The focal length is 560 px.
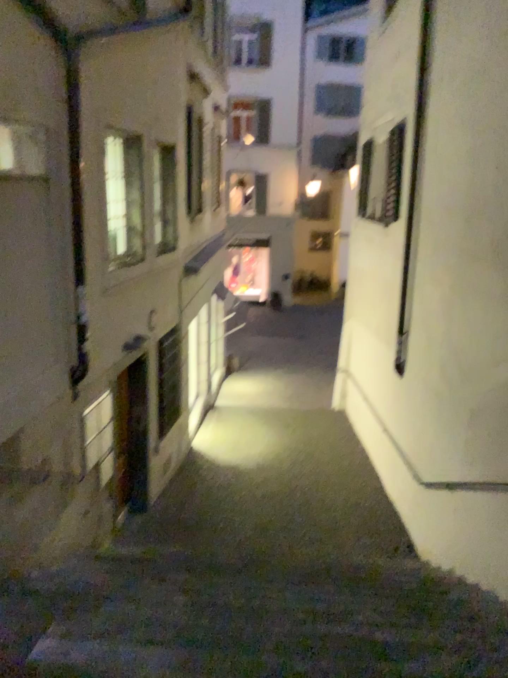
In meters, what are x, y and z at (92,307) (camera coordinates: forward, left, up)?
(4.77, 1.36, 0.21)

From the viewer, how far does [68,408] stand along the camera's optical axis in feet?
15.2

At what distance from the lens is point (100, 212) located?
184 inches

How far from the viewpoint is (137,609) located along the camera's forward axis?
2.92 m

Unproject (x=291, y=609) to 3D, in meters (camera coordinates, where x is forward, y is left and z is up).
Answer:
(3.06, -0.21, -1.50)

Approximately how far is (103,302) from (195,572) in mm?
2357

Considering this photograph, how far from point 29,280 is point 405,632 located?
10.4 ft

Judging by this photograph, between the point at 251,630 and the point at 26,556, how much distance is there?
7.21 ft

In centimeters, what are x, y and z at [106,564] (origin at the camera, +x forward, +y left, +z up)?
(428, 112, -177)

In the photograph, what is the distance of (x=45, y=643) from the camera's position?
2.24 metres

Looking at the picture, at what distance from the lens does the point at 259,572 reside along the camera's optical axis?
4211mm

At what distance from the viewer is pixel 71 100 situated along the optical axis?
427 cm

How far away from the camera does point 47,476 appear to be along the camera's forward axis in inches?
172

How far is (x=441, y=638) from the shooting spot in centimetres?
267

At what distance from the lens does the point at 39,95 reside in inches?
153

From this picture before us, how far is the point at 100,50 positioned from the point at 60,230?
1.47m
